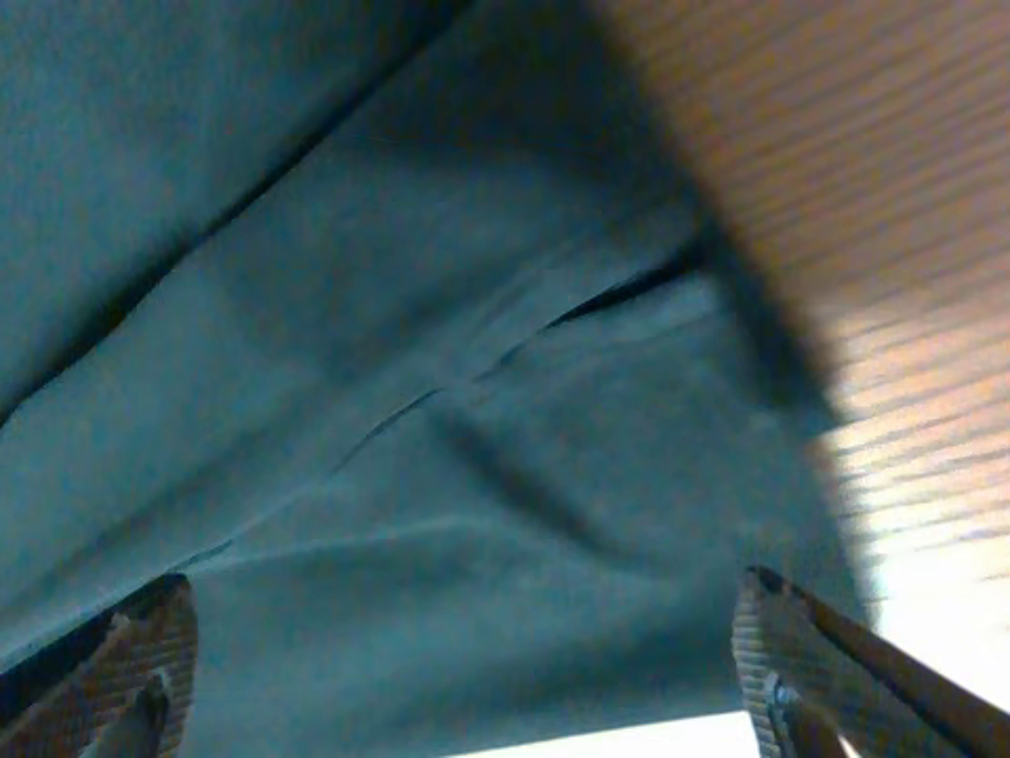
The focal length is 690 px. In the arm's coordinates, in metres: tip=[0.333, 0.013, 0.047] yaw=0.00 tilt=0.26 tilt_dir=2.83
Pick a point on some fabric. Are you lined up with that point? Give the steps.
Fabric: at (421, 420)
Spot straight below the gripper: (528, 447)
Error right in the picture ≈ -0.024 m
Error up in the picture ≈ 0.004 m
Picture right, in the arm's axes = (cos(yaw), sin(yaw)) = (cos(0.00), sin(0.00)) = (1.000, 0.000)
Picture up, in the arm's axes = (-sin(yaw), cos(yaw)) = (0.000, 1.000)
Move = error right × picture right + error up × picture up = -0.024 × (1.000, 0.000) + 0.004 × (0.000, 1.000) = (-0.024, 0.004) m
Goal = tip + move = (0.333, 0.013) + (-0.024, 0.004) = (0.309, 0.017) m
Distance to move = √((-0.024)² + 0.004²) = 0.024 m
Lined up (within 0.02 m)? 0.024 ≥ 0.02, so no
